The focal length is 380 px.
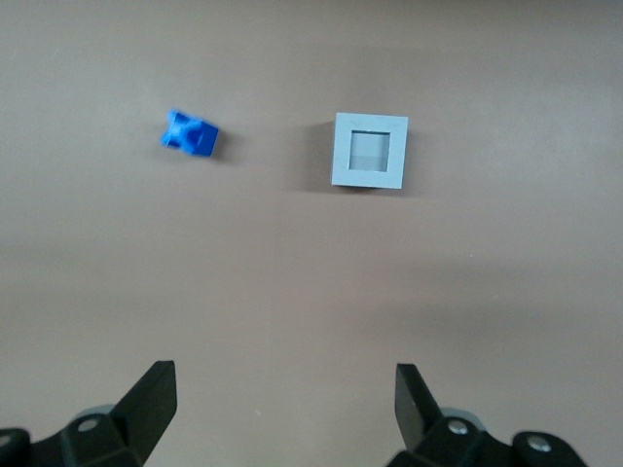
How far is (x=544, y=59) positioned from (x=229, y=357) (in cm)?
64.9

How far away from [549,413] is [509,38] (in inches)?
23.56

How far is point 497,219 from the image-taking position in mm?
569

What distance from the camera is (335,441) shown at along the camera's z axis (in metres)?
0.62

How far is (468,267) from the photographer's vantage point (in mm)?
580

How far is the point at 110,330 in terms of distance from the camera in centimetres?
58.7

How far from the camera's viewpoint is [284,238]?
56.8cm

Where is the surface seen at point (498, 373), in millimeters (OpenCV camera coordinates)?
(300, 228, 610)

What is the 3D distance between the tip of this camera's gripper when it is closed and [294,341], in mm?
455

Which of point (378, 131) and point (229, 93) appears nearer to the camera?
point (378, 131)

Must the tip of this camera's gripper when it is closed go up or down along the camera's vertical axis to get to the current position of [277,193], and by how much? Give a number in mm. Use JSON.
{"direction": "up", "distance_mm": 114}

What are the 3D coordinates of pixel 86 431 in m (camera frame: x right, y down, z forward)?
(-0.060, 0.051, 0.096)

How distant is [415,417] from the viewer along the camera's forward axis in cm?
11.0

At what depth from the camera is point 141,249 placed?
0.57 m

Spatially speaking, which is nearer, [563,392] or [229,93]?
[229,93]

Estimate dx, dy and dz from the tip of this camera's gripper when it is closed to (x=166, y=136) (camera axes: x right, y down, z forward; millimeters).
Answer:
(-173, -173, 304)

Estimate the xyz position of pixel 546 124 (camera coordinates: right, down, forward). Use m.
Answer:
(0.339, -0.162, 0.547)

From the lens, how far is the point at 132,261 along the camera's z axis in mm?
569

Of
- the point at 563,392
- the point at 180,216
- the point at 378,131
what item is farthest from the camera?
the point at 563,392

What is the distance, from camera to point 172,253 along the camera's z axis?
56.8 cm

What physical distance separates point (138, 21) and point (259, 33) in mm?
167

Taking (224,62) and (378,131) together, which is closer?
(378,131)

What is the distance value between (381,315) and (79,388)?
1.647 feet

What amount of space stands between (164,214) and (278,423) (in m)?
0.39

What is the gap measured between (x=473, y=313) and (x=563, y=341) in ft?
0.52

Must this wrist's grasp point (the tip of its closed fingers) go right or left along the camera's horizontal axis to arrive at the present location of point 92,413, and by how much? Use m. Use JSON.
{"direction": "left", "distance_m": 0.054}

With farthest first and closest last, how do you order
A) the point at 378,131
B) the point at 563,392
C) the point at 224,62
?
the point at 563,392
the point at 224,62
the point at 378,131
